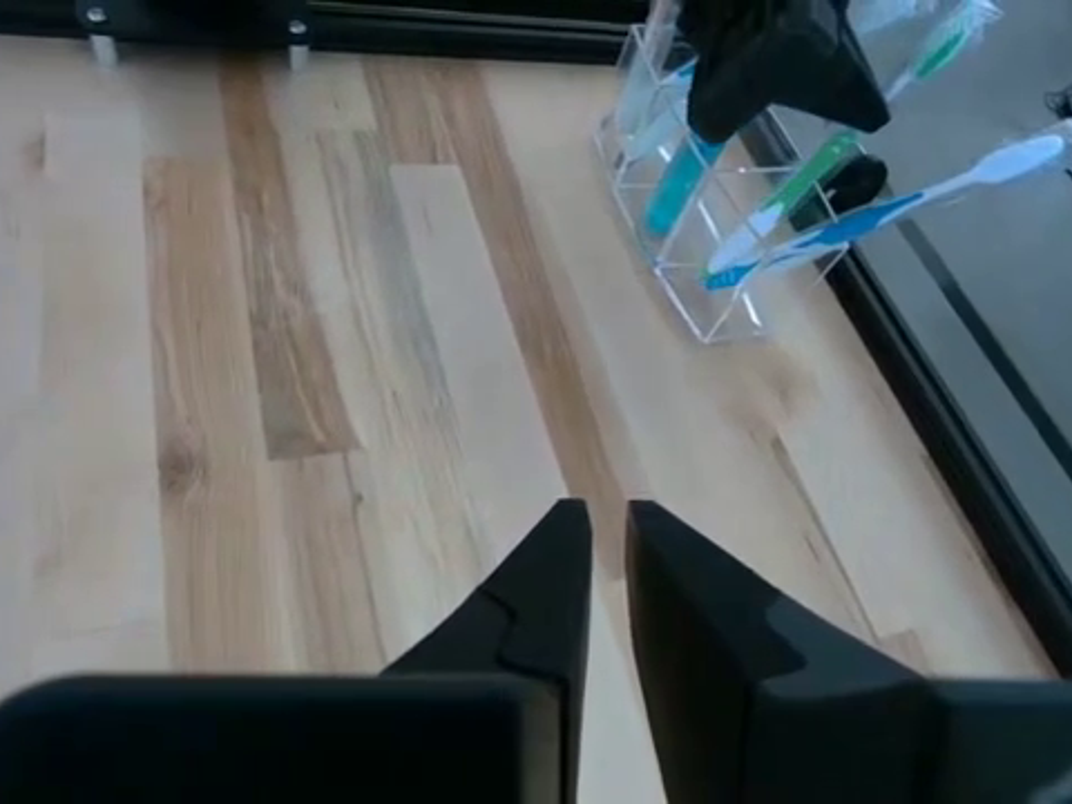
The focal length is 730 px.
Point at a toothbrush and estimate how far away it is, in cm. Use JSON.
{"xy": [1021, 157], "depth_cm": 30.2}
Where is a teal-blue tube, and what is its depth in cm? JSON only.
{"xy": [680, 179], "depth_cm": 42.5}
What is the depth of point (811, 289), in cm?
47.3
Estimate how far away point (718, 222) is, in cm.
47.6
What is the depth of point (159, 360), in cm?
32.7
